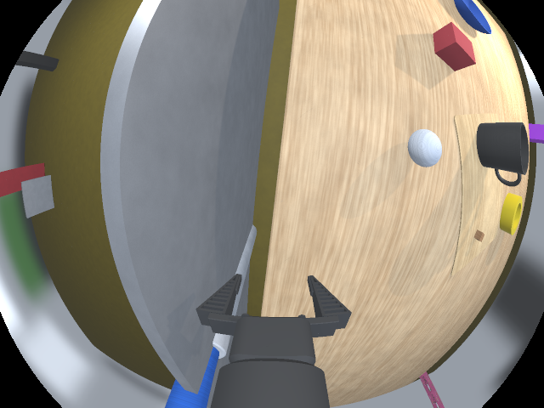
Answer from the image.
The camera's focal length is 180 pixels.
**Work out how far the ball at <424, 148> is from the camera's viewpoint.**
15 cm

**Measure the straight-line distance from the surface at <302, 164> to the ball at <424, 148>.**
15 cm

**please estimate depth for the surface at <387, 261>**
23 cm

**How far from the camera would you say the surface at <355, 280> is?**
24 cm

